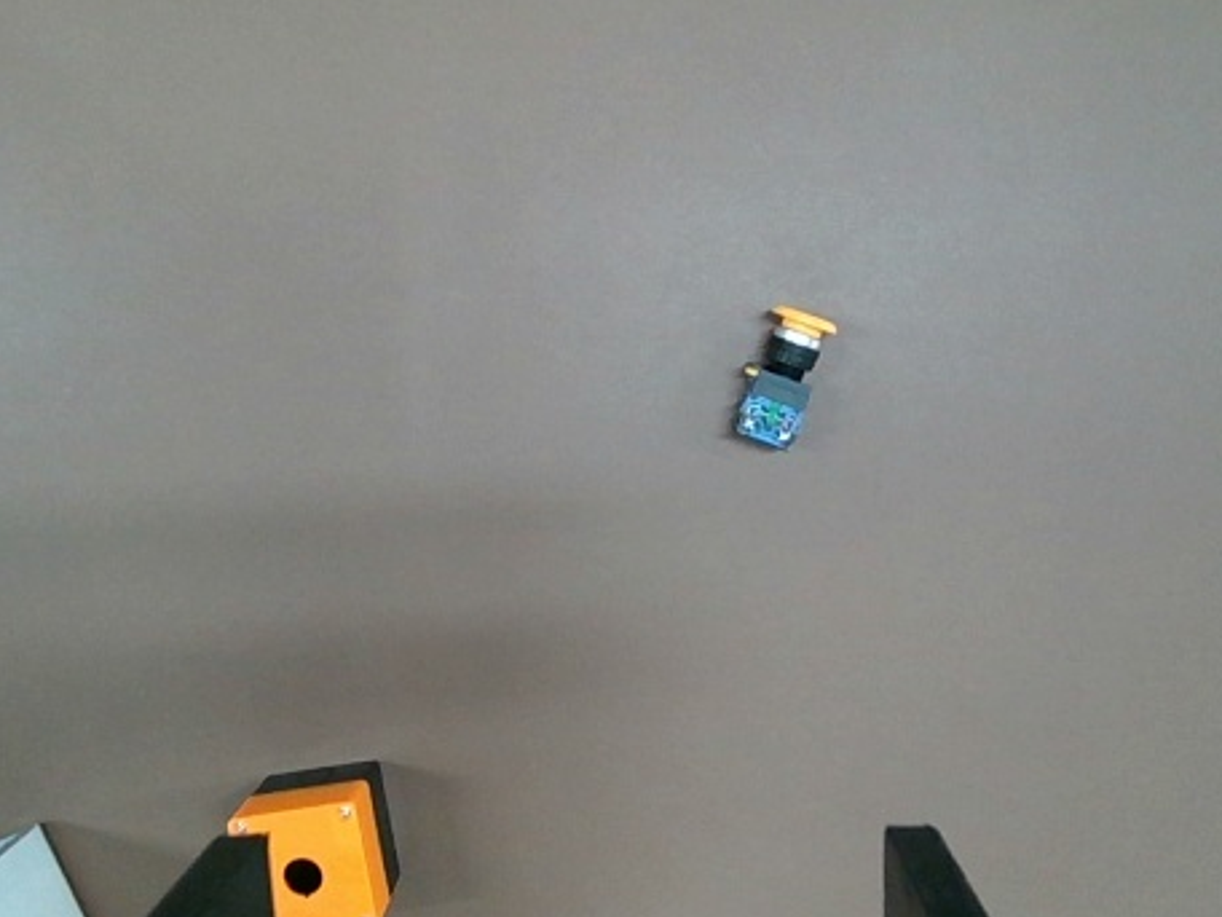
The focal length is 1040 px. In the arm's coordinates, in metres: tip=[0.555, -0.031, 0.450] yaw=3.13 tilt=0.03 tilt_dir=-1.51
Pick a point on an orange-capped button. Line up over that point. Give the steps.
Orange-capped button: at (781, 387)
Going straight down, the gripper lands at: (623, 506)
Error right in the picture ≈ 0.090 m
Error up in the picture ≈ 0.070 m
Picture right, in the arm's axes = (cos(yaw), sin(yaw)) = (cos(3.13), sin(3.13)) = (-1.000, 0.012)
Picture up, in the arm's axes = (-sin(yaw), cos(yaw)) = (-0.012, -1.000)
Move = error right * picture right + error up * picture up = 0.090 * (-1.000, 0.012) + 0.070 * (-0.012, -1.000) = (-0.091, -0.069) m
Target = tip + move = (0.555, -0.031) + (-0.091, -0.069) = (0.464, -0.100) m
Length of the move = sqrt((-0.091)^2 + (-0.069)^2) = 0.114 m
Lined up to begin with (within 0.02 m)? 0.114 >= 0.02, so no
